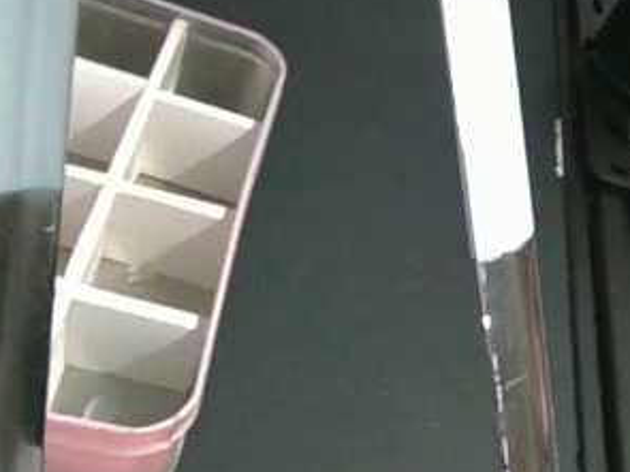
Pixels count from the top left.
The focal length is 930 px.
From the viewpoint of this photo, the spot at (359, 63) is 48.2 centimeters away.
A straight line from the spot at (487, 445) to the spot at (329, 379) would be 6.7 centimeters long.
The spot at (415, 317) lies at roughly 39.6 centimeters from the camera.
The camera is separated from the spot at (329, 379) by 36.8 centimeters.
A straight line from the spot at (438, 165) to the spot at (359, 63) would be 7.2 centimeters long.
